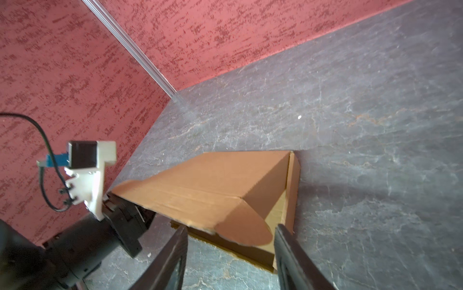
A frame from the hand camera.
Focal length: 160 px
What about the box at (229, 194), within 2.3 centimetres of the jaw tips?

nope

